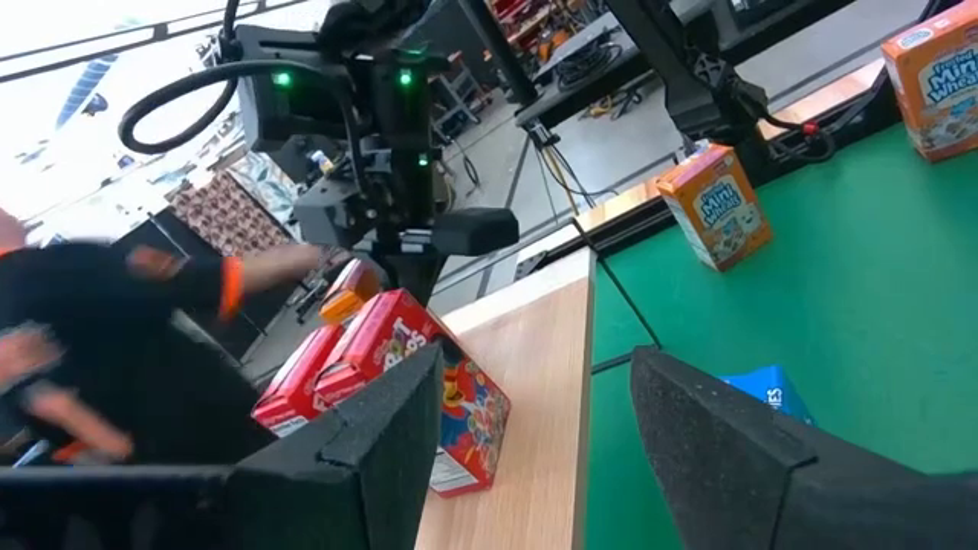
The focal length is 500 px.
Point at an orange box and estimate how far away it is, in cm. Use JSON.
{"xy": [705, 188], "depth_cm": 50.5}
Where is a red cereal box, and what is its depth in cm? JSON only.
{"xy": [291, 405], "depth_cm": 30.2}
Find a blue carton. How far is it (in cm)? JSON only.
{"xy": [766, 384], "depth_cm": 27.2}
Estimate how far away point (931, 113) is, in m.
0.45
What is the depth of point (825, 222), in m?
0.51
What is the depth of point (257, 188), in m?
5.43
